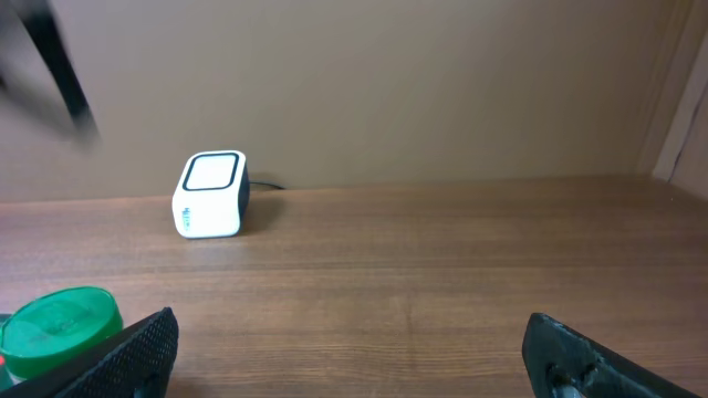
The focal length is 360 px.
How far ahead, along the approach direction, is the green container near (70, 320) from the gripper fingers? Measure in cm. A rough figure will do.
Answer:
11
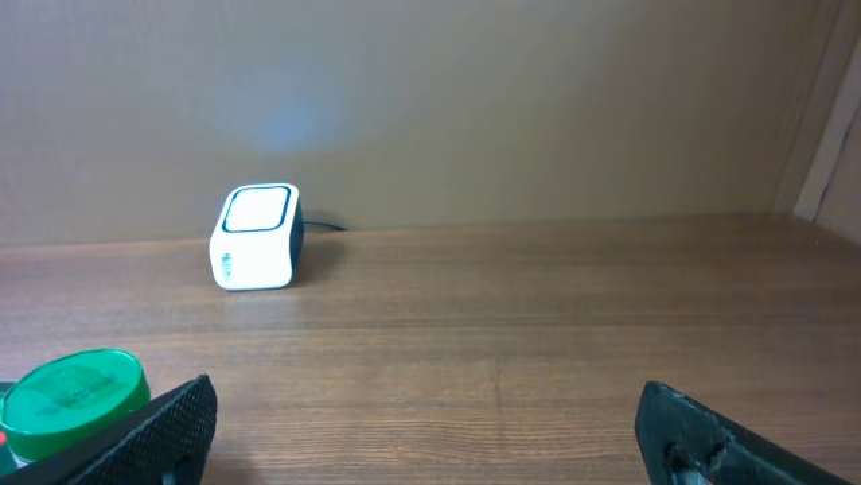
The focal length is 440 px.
How far ahead, along the approach direction, is the green container near (85, 390) from the gripper fingers? Measure in cm. A rough figure will do.
Answer:
11
